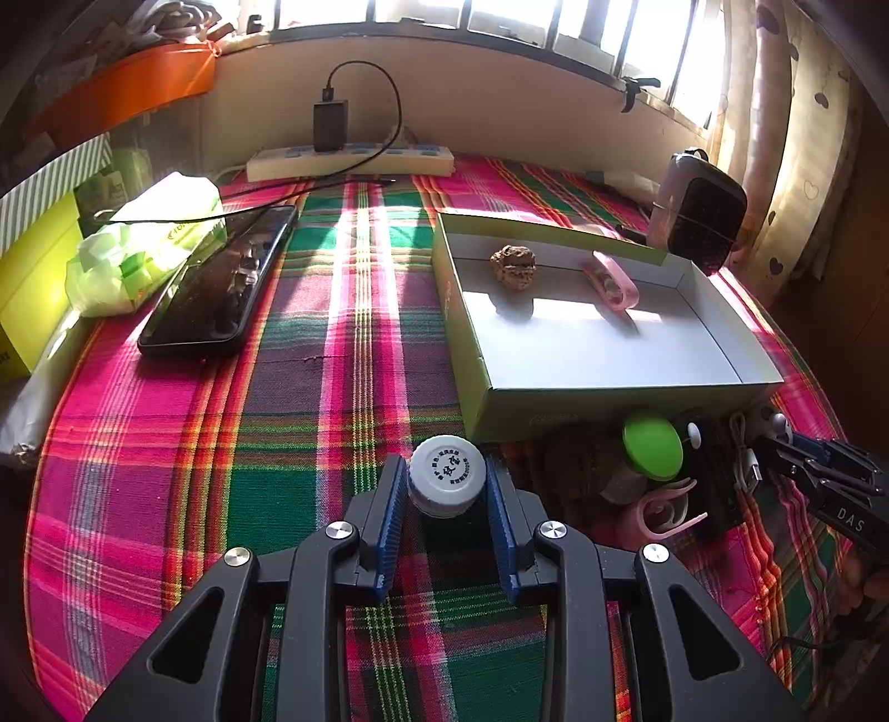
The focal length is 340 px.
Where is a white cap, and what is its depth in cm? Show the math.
Position in the image: (445, 485)
Edge pixels: (445, 518), (448, 435)
Apparent size = √((448 − 445)² + (518 − 435)²) = 83 px
Real size ≈ 2.9 cm
Depth = focal length × real size ÷ apparent size = 340 × 2.9 ÷ 83 = 11.9 cm
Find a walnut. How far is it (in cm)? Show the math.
Position in the image: (514, 264)
Edge pixels: (491, 265), (535, 270)
Apparent size = √((535 − 491)² + (270 − 265)²) = 44 px
Real size ≈ 2.7 cm
Depth = focal length × real size ÷ apparent size = 340 × 2.7 ÷ 44 = 20.9 cm
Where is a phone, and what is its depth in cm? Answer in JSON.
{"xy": [201, 314], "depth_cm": 15.9}
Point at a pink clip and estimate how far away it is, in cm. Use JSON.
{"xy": [615, 286], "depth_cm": 22.0}
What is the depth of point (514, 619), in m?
0.097
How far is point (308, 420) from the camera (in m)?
0.138
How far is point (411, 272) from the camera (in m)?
0.213
